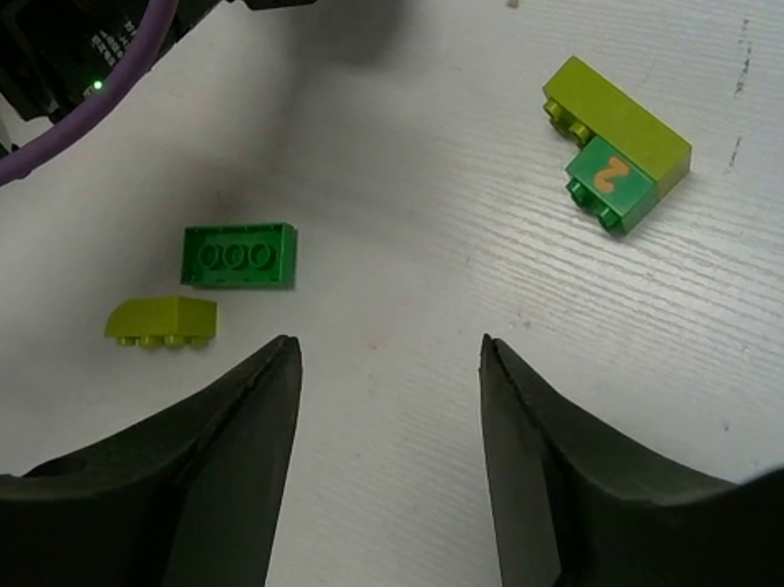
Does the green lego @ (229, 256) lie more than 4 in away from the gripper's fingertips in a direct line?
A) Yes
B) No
A)
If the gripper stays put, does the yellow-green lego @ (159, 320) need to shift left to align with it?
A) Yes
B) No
B)
